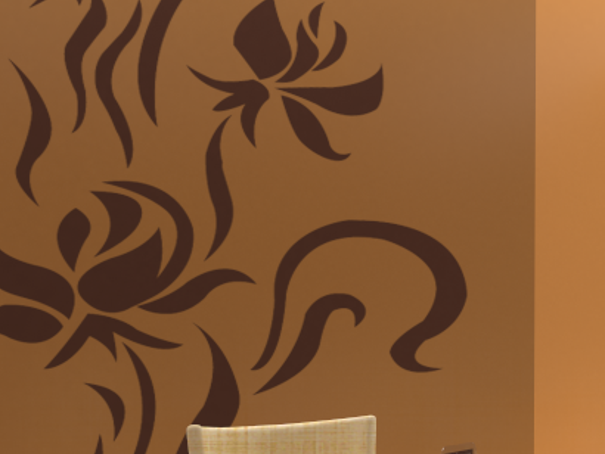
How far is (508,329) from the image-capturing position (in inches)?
211

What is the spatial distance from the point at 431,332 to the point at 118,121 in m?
1.49

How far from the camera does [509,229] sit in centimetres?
539

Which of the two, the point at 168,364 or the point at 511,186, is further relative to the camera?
the point at 511,186

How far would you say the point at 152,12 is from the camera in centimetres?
485

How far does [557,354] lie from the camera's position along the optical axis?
5443 millimetres

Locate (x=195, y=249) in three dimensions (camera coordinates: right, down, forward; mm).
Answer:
(-392, 86, 4858)

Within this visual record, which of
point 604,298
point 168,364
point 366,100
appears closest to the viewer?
point 168,364

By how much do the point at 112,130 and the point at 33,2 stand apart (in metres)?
0.51

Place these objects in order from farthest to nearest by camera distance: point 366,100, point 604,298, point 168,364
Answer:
point 604,298
point 366,100
point 168,364

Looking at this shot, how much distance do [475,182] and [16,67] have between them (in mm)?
1866

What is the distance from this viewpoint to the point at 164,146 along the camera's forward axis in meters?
4.84

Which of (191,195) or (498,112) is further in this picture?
(498,112)

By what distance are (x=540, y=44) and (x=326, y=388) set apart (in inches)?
67.8

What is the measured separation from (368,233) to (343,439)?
0.97m

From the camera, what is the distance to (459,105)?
533 centimetres

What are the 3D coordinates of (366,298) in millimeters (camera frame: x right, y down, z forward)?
(252, 281, 5119)

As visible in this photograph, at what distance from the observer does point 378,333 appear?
513 centimetres

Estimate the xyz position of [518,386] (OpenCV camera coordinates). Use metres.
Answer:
(0.90, 0.66, 5.36)

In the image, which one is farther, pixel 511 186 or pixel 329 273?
pixel 511 186

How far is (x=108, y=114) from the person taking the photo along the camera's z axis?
4.77 m

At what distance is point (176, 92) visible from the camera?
4.87m

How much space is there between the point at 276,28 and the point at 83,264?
1167mm
